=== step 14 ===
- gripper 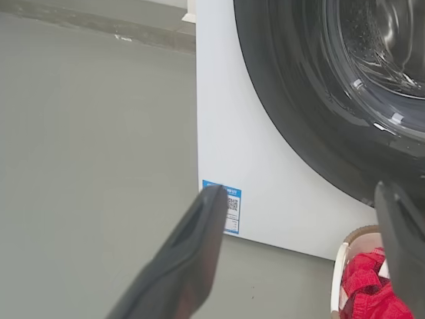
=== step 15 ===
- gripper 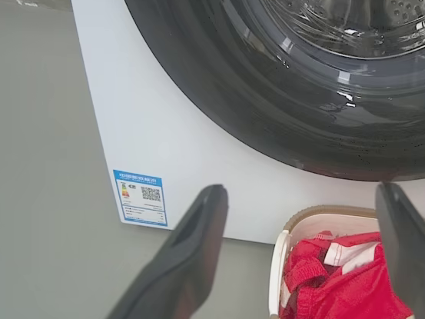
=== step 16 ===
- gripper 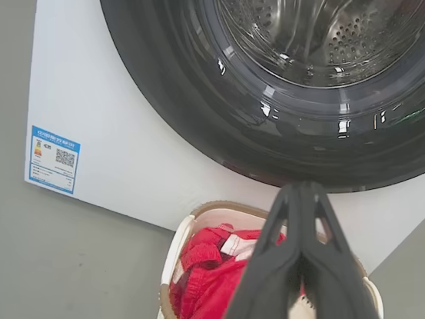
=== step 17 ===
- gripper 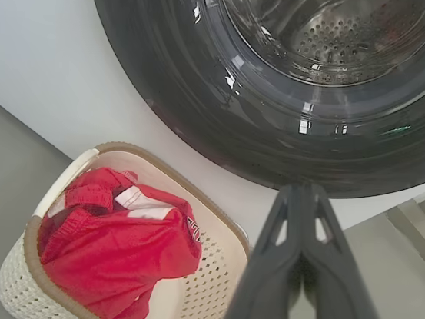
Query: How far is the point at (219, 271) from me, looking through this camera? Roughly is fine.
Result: 627 mm
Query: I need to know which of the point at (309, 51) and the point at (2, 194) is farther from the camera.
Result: the point at (2, 194)
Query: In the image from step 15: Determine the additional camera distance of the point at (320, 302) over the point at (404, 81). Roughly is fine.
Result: 67 mm
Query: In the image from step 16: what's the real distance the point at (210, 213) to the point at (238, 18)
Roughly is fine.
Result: 272 mm
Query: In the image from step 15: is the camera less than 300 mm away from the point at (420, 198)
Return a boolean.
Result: false
